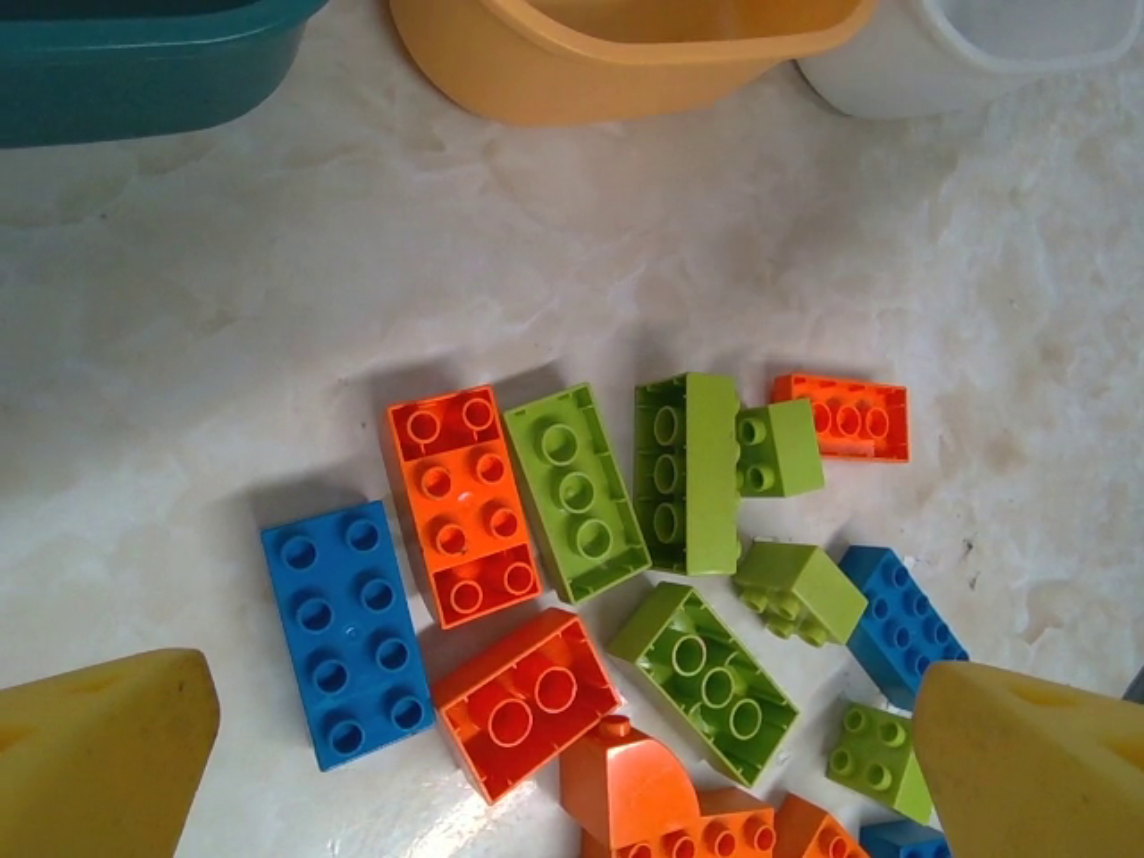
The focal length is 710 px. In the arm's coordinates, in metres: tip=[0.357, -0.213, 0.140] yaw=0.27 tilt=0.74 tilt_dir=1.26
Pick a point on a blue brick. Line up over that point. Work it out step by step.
Blue brick: at (335, 576)
Going straight down, the gripper lands at: (387, 614)
Offset right in the image ≈ -0.014 m
Offset up in the image ≈ 0.010 m
Image right, in the arm's axes = (cos(yaw), sin(yaw)) = (cos(0.27), sin(0.27)) = (0.964, 0.267)
Image up, in the arm's axes = (-sin(yaw), cos(yaw)) = (-0.267, 0.964)
Move = offset right × image right + offset up × image up = -0.014 × (0.964, 0.267) + 0.010 × (-0.267, 0.964) = (-0.016, 0.006) m
New position = tip + move = (0.357, -0.213) + (-0.016, 0.006) = (0.341, -0.207) m
Length of the move = √((-0.016)² + 0.006²) = 0.017 m
Lined up before the move (within 0.02 m)? 0.017 < 0.02, so yes
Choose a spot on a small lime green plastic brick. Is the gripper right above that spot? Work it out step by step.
Small lime green plastic brick: at (792, 585)
Going straight down, the gripper lands at: (387, 614)
Offset right in the image ≈ 0.131 m
Offset up in the image ≈ 0.005 m
Image right, in the arm's axes = (cos(yaw), sin(yaw)) = (cos(0.27), sin(0.27)) = (0.964, 0.267)
Image up, in the arm's axes = (-sin(yaw), cos(yaw)) = (-0.267, 0.964)
Move = offset right × image right + offset up × image up = 0.131 × (0.964, 0.267) + 0.005 × (-0.267, 0.964) = (0.125, 0.040) m
New position = tip + move = (0.357, -0.213) + (0.125, 0.040) = (0.482, -0.173) m
Length of the move = √(0.125² + 0.040²) = 0.131 m
Lined up (within 0.02 m)? 0.131 ≥ 0.02, so no
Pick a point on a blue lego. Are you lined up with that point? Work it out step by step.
Blue lego: at (900, 639)
Going straight down, the gripper lands at: (387, 614)
Offset right in the image ≈ 0.197 m
Offset up in the image ≈ -0.017 m
Image right, in the arm's axes = (cos(yaw), sin(yaw)) = (cos(0.27), sin(0.27)) = (0.964, 0.267)
Image up, in the arm's axes = (-sin(yaw), cos(yaw)) = (-0.267, 0.964)
Move = offset right × image right + offset up × image up = 0.197 × (0.964, 0.267) + (-0.017) × (-0.267, 0.964) = (0.194, 0.036) m
New position = tip + move = (0.357, -0.213) + (0.194, 0.036) = (0.551, -0.177) m
Length of the move = √(0.194² + 0.036²) = 0.197 m
Lined up (within 0.02 m)? 0.197 ≥ 0.02, so no
